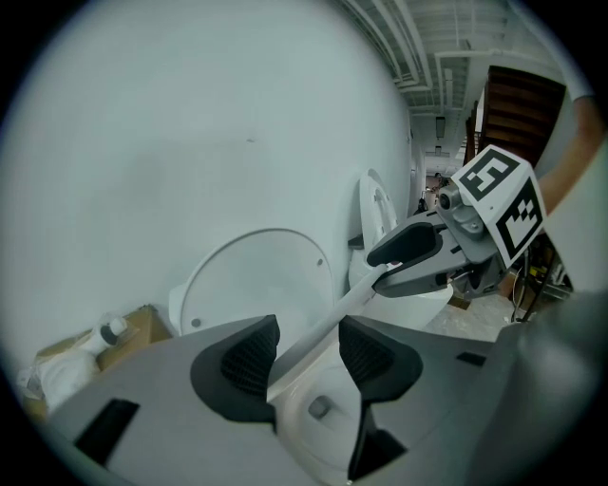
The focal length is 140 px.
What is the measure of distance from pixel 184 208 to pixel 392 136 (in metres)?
1.874

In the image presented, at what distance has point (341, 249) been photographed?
0.850 meters

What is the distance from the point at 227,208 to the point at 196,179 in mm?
112

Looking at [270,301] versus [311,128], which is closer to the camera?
[270,301]

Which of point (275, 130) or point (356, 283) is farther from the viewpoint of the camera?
point (356, 283)

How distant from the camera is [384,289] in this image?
0.443 feet

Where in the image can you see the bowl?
[327, 442]

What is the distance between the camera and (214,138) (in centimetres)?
28.9

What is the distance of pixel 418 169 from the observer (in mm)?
2912

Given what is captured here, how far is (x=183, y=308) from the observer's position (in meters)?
0.155

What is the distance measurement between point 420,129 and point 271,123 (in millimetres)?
4009

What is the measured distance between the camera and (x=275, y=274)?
10.21 inches

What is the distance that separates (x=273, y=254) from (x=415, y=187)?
397.2 cm

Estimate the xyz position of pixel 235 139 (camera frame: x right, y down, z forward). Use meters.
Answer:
(-0.201, -0.298, 0.327)

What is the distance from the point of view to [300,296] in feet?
1.020

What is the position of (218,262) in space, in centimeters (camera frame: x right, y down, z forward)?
(-12.8, 2.6, 18.8)

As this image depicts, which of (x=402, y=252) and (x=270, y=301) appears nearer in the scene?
(x=402, y=252)

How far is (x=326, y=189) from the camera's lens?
2.093 ft

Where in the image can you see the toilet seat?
(332, 319)
